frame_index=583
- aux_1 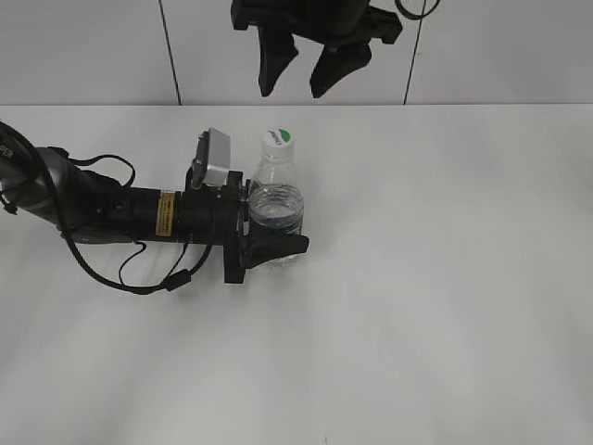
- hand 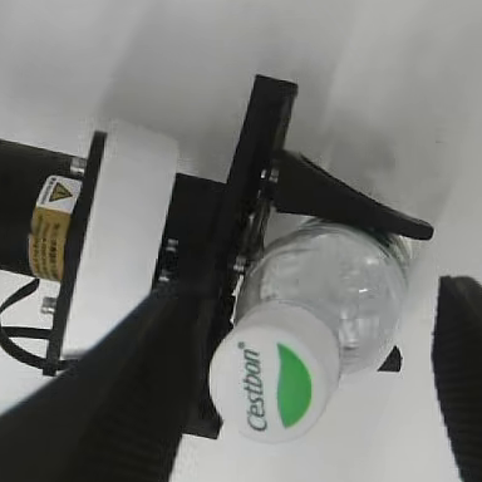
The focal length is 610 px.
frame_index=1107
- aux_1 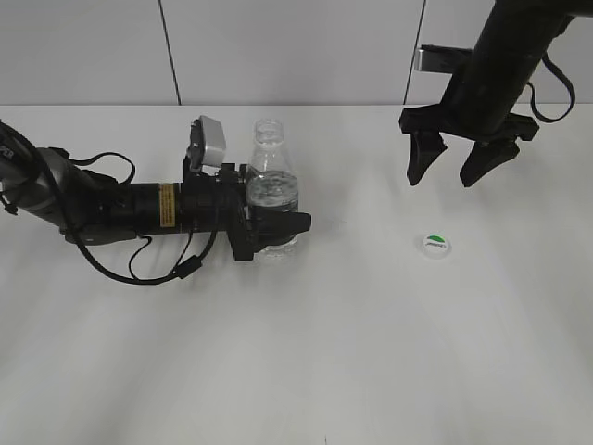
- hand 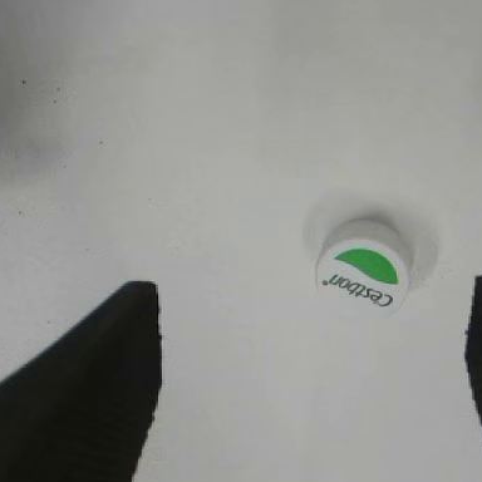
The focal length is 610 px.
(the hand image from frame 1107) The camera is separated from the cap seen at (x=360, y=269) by 18.8 cm.
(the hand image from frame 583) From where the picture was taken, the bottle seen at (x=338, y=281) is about 20.7 cm away.
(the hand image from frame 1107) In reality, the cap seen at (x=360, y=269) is 2.9 cm wide.
